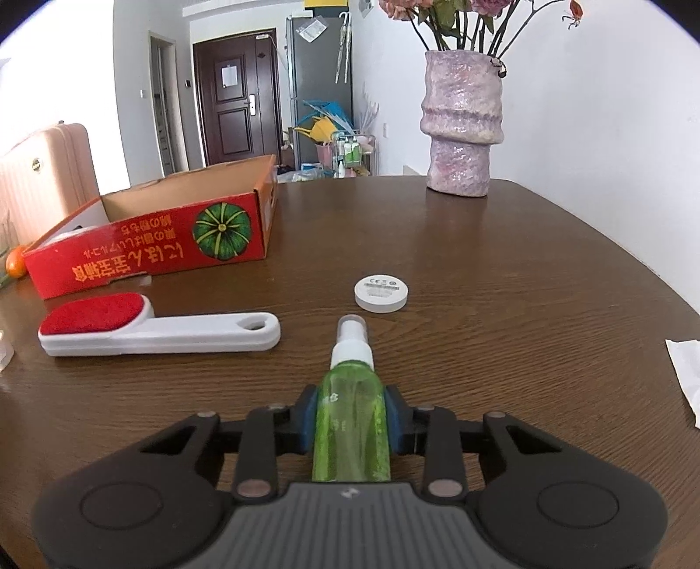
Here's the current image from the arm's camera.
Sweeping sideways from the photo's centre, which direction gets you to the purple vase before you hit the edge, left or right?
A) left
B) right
B) right
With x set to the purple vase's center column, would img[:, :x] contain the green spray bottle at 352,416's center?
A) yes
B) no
A) yes
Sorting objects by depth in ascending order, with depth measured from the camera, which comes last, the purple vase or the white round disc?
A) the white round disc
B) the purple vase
B) the purple vase
